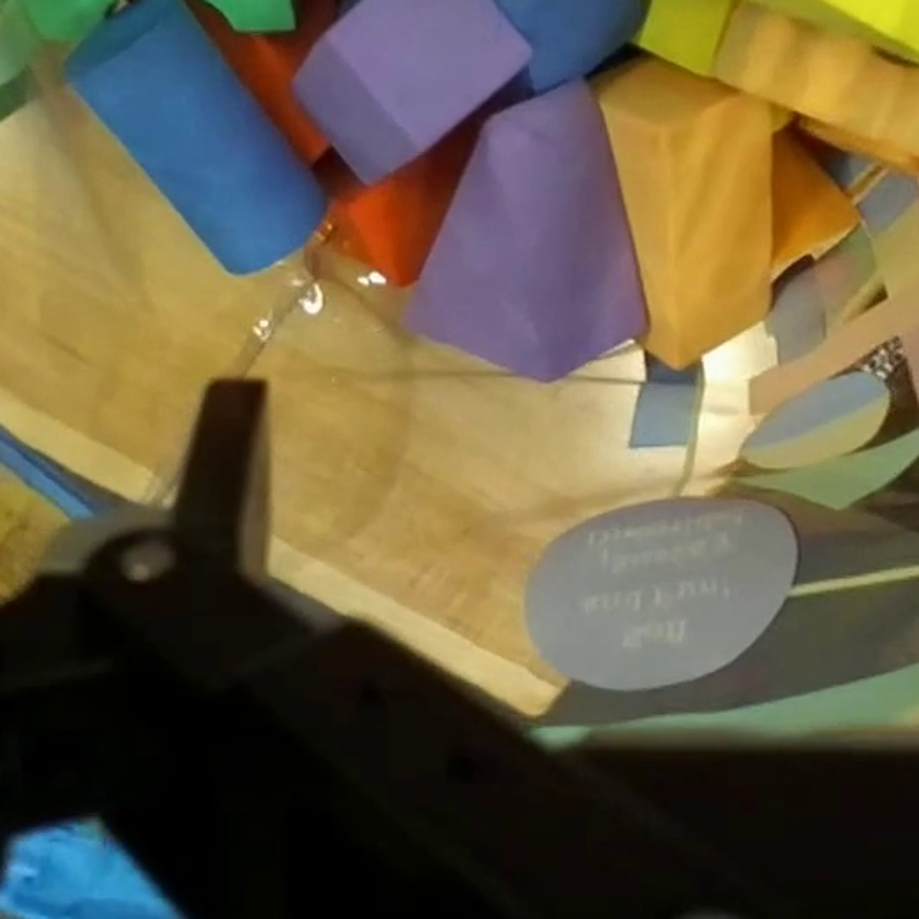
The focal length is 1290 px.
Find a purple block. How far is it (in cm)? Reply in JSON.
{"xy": [424, 50], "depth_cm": 31.0}
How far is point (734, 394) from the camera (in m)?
0.36
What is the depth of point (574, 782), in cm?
8.1
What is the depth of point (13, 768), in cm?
11.0
